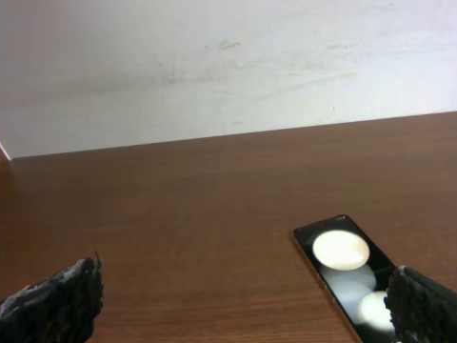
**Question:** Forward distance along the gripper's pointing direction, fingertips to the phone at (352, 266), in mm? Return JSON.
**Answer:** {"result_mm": 166}

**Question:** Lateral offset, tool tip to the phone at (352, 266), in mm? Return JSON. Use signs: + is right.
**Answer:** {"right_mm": 103}

